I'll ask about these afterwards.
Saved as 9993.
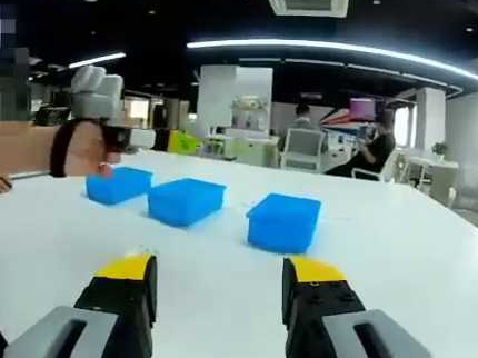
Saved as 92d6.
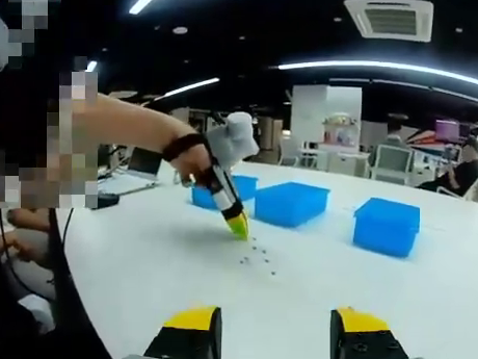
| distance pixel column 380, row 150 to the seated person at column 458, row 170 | 105.0 centimeters |
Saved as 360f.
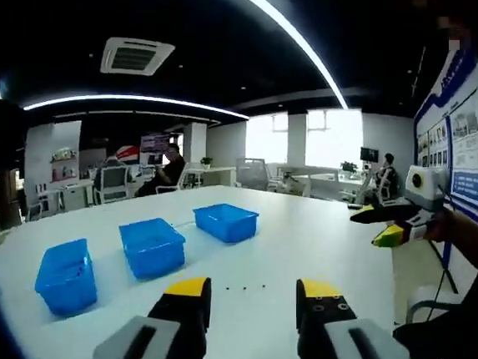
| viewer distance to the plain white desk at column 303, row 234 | 44.6 centimeters |
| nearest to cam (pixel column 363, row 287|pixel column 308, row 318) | Pixel column 308, row 318 |
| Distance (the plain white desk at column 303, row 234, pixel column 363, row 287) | 25.2 centimeters |
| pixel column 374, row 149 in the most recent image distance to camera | 341.4 centimeters |
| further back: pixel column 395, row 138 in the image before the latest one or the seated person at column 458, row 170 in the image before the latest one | Pixel column 395, row 138 in the image before the latest one |
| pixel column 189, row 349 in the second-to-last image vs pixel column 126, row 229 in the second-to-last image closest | Pixel column 189, row 349 in the second-to-last image |
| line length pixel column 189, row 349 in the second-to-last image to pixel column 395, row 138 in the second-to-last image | 290.6 centimeters |
